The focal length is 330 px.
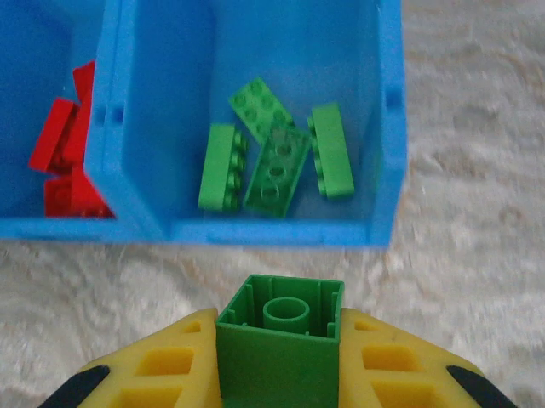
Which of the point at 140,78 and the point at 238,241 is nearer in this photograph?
the point at 140,78

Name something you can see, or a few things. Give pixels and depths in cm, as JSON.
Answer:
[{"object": "green brick", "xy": [281, 340], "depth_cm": 7.8}]

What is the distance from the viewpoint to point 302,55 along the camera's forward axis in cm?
28.0

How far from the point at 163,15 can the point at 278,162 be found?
0.395ft

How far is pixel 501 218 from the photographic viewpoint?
0.24 meters

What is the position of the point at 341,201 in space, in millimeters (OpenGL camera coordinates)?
(52, 2, -252)

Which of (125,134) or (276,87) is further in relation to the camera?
(276,87)

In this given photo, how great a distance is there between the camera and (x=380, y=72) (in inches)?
6.20

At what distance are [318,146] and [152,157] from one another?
11.0 centimetres

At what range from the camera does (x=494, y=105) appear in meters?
0.25

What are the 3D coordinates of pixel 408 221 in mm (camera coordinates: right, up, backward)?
(101, -13, -248)

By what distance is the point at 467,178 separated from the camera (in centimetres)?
24.4

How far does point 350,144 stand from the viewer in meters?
0.26

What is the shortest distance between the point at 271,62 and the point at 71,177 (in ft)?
0.64

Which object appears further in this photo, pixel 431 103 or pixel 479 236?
pixel 431 103

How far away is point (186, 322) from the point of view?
0.08 meters

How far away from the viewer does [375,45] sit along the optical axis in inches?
6.55

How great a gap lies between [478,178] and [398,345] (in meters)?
0.22
